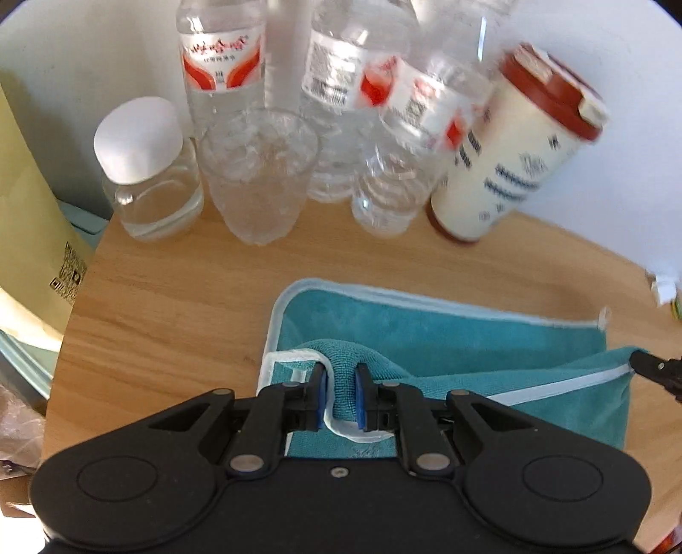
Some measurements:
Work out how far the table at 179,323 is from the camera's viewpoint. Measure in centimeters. Approximately 21.7 cm
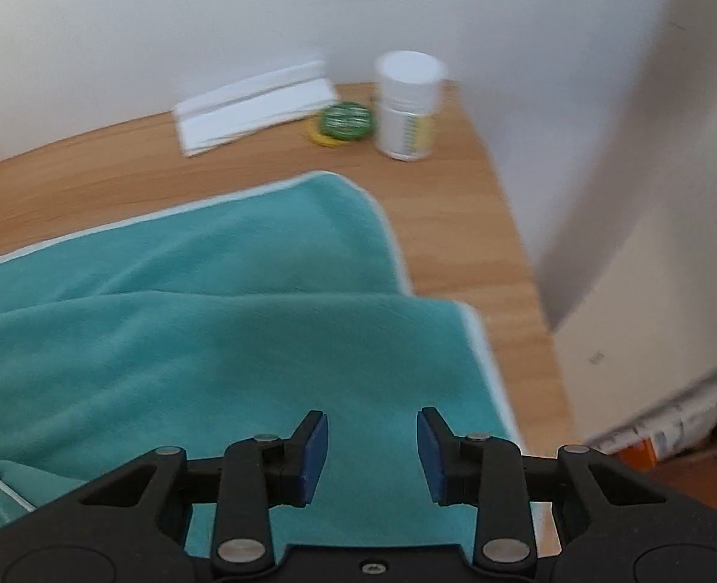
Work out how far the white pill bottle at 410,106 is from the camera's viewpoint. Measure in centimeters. Approximately 26.7 cm
